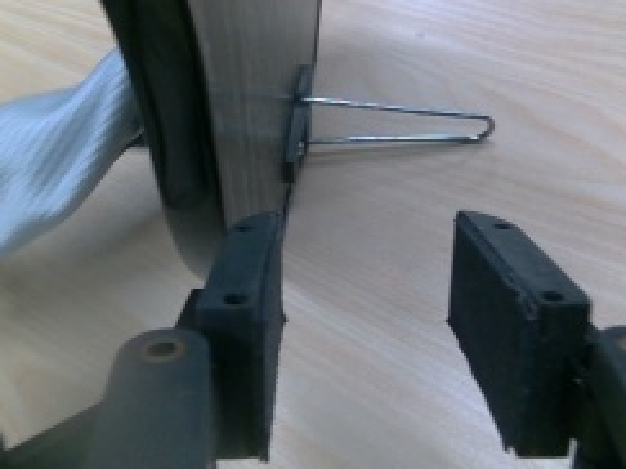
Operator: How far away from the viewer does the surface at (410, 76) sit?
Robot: ~23.9 cm
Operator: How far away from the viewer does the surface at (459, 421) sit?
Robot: ~15.8 cm
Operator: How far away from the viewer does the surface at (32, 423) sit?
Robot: ~18.0 cm
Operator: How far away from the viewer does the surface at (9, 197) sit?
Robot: ~16.6 cm
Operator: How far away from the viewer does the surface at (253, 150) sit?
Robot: ~12.0 cm
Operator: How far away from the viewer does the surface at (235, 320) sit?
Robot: ~7.2 cm
